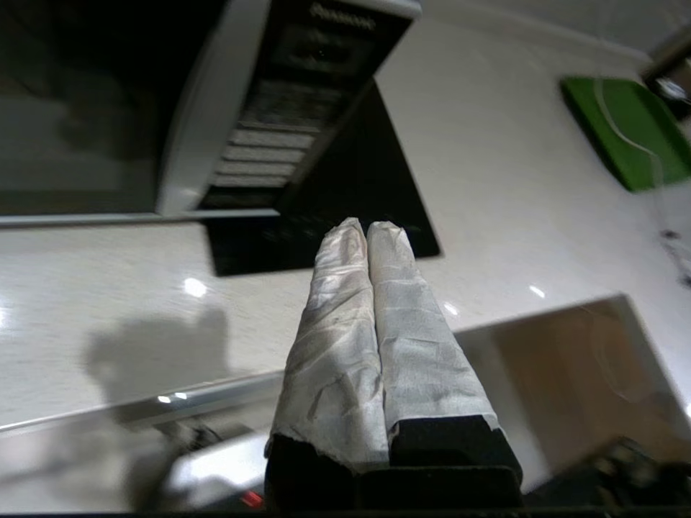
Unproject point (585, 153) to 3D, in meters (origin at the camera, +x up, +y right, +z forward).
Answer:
(0.209, 0.473, 0.953)

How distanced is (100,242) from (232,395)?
19.1 cm

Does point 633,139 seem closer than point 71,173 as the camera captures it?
No

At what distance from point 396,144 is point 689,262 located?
66.4 cm

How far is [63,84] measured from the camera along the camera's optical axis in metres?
0.265

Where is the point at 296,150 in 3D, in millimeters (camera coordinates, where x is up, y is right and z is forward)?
(92, -42, 393)

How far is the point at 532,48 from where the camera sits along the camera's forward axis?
1055 millimetres

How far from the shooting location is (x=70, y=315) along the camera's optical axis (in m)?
0.393

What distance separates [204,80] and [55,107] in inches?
3.70

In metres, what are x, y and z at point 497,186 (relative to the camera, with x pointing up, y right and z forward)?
(0.116, 0.243, 0.769)

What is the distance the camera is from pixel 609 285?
2.598ft

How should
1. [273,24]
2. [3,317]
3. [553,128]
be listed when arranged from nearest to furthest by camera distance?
[273,24], [3,317], [553,128]

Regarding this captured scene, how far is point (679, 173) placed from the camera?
1079 millimetres

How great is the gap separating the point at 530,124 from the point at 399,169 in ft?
1.252

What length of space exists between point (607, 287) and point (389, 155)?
43.1 centimetres

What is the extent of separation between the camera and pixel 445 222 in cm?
67.1

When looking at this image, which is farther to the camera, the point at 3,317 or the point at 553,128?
the point at 553,128

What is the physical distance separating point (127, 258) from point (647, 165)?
1.054 meters

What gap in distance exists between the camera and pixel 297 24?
0.277 metres

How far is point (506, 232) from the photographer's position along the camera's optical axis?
2.378ft

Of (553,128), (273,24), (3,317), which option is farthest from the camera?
(553,128)

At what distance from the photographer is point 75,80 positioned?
26.6cm

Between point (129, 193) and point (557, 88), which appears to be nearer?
point (129, 193)
